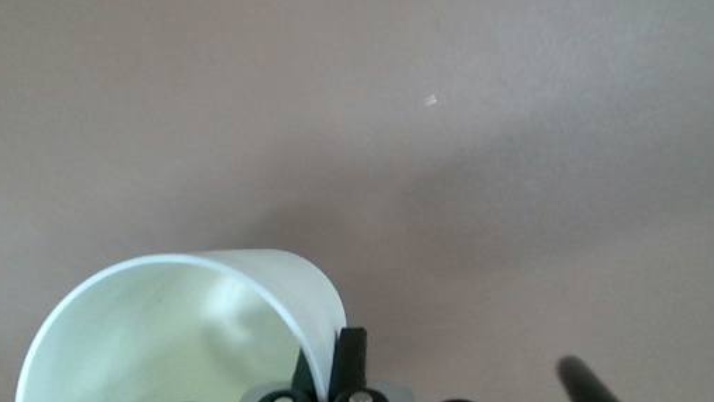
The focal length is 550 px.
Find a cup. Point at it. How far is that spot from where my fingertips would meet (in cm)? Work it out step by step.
Where the fingertips would meet: pixel (334, 356), depth ≈ 16.4 cm
Cup: pixel (165, 331), depth ≈ 18.7 cm
Forward = object depth - fingertip depth = 18.7 - 16.4 = 2.3 cm
Right of the fingertips ≈ -6.0 cm
Down from the fingertips ≈ 0.0 cm
Distance = √(forward² + right² + down²) = √(2.3² + (-6.0)² + 0.0²) = 6.4 cm
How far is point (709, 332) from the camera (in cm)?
27.5
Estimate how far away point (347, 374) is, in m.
0.133
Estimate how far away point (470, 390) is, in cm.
28.9
